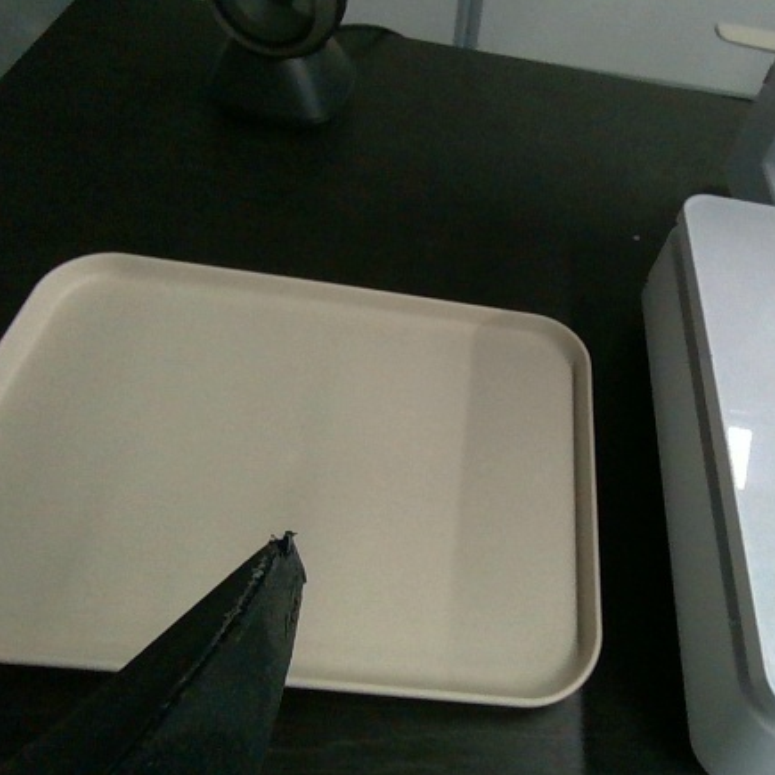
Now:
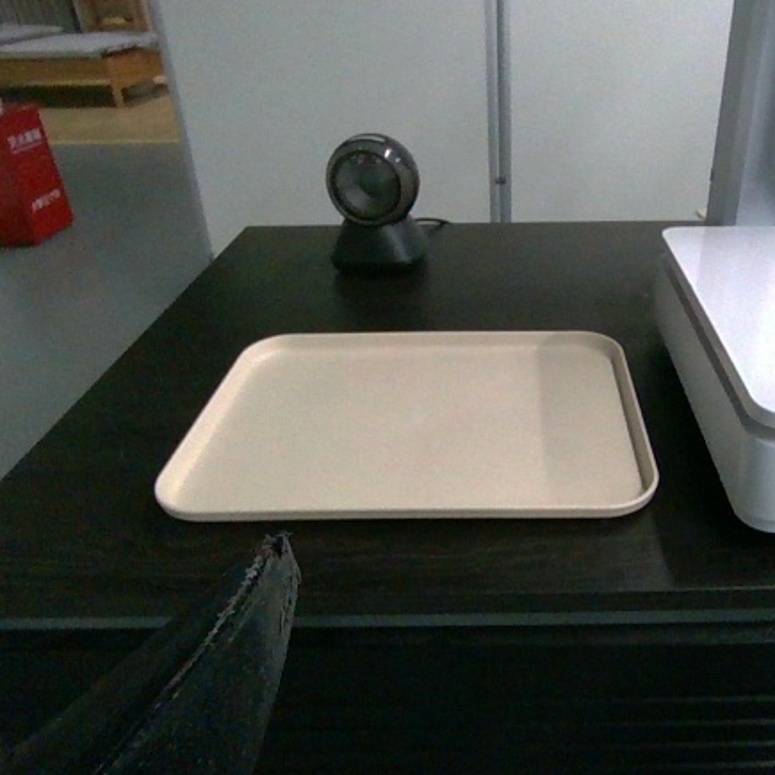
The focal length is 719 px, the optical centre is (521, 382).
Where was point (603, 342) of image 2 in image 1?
[566, 340]
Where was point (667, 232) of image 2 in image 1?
[690, 204]
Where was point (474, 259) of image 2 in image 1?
[416, 118]
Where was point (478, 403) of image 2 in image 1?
[377, 437]
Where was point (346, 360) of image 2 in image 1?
[200, 311]
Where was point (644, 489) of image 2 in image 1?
[578, 660]
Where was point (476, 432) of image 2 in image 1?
[366, 497]
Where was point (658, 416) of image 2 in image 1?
[618, 497]
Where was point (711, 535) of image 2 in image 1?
[652, 745]
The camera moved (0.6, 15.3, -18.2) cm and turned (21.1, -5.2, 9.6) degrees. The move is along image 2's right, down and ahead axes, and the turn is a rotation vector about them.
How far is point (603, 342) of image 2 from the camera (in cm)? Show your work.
Match in image 1: (566, 340)
Lens distortion: small
Corrected for the turn = (566, 340) rotated by (-21.1, 5.2, -9.6) degrees = (651, 599)
Disparity in y = 599 - 342 = 257 px
Pixels from centre = 599 - 382 = 217 px
Depth = (focal length * move down - pixels from centre * move ahead) / disparity = (719 * 15.3 - 217 * (-18.2)) / 257 = (11000.7 - (-3949.4)) / 257 = 14950.1 / 257 = 58.2 cm
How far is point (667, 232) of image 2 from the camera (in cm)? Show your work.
Match in image 1: (690, 204)
Lens distortion: small
Corrected for the turn = (690, 204) rotated by (-21.1, 5.2, -9.6) degrees = (745, 440)
Disparity in y = 440 - 232 = 208 px
Pixels from centre = 440 - 382 = 58 px
Depth = (focal length * move down - pixels from centre * move ahead) / disparity = (719 * 15.3 - 58 * (-18.2)) / 208 = (11000.7 - (-1055.6)) / 208 = 12056.3 / 208 = 58.0 cm
